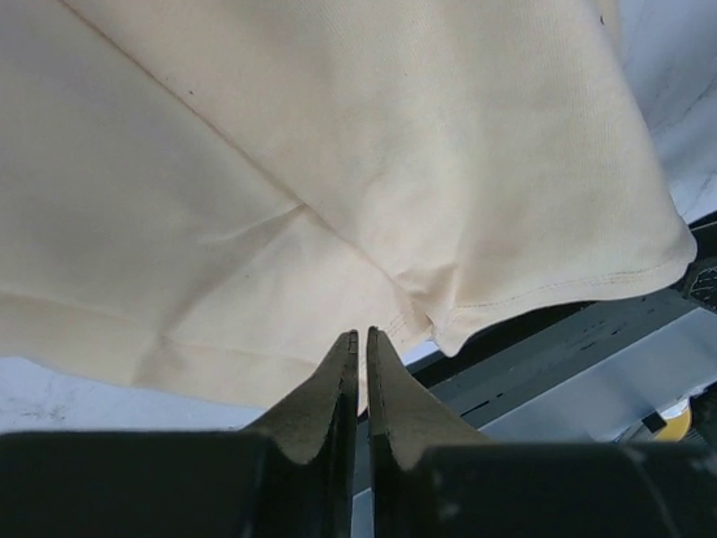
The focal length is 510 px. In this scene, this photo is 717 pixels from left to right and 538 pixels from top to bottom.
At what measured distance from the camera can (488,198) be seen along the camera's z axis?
0.164 m

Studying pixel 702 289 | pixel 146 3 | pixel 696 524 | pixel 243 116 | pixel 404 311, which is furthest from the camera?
pixel 404 311

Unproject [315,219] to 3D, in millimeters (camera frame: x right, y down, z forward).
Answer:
(-13, -15, 158)

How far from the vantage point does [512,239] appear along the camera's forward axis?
176 millimetres

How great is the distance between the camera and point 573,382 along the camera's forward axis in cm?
42.2

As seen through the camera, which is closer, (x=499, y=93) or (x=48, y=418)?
(x=499, y=93)

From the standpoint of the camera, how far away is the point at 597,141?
130mm

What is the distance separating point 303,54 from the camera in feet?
0.379

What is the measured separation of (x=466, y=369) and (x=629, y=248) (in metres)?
0.168

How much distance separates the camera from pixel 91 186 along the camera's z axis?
12.1 centimetres

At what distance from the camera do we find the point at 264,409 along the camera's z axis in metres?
0.221

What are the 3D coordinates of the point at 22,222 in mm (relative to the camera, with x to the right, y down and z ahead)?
(-79, -11, 120)

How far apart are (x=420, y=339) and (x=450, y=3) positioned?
6.35 inches

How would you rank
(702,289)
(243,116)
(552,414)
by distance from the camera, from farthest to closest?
1. (552,414)
2. (702,289)
3. (243,116)

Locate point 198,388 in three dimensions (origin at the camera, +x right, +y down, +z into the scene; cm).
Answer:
(-6.0, 4.5, 19.2)

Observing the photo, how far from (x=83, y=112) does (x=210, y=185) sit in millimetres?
34

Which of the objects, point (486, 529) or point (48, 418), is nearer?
point (486, 529)

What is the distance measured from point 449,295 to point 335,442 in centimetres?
14.1

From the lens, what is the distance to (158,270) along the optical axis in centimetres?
15.0

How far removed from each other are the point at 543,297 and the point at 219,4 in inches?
5.79

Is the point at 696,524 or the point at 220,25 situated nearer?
the point at 696,524

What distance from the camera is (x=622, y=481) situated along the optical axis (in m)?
0.031

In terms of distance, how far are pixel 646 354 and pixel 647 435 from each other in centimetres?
37.4
